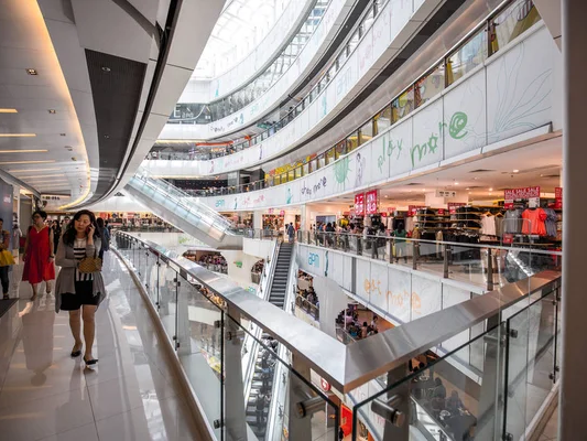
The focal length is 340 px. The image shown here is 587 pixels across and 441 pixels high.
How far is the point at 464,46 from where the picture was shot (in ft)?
22.1

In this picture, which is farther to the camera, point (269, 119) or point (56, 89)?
point (269, 119)

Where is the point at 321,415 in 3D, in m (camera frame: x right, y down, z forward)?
(0.08, 0.57, 1.00)

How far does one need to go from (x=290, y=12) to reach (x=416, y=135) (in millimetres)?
17857

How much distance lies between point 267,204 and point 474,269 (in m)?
19.2

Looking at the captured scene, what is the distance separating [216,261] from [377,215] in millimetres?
22045

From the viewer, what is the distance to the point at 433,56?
1073cm

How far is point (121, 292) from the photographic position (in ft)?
21.8

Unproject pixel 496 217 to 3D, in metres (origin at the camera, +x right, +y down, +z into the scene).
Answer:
(5.56, -0.08, 9.38)

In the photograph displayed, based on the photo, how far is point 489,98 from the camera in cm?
601

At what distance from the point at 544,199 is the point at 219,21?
3048 cm

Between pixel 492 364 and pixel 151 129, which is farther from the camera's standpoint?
pixel 151 129

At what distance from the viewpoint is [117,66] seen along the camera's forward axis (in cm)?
382

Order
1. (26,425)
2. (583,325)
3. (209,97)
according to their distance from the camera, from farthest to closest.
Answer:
(209,97) → (26,425) → (583,325)

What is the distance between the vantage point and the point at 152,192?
20252mm

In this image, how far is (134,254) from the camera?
8.49 m

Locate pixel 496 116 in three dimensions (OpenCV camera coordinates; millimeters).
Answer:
(3463, -1778, 5838)

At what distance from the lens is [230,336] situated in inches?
75.5

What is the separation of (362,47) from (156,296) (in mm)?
10417

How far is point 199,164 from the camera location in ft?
113

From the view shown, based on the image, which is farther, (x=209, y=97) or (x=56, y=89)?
(x=209, y=97)

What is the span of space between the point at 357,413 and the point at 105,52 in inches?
158

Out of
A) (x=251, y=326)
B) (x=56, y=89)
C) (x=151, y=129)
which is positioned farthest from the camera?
(x=151, y=129)
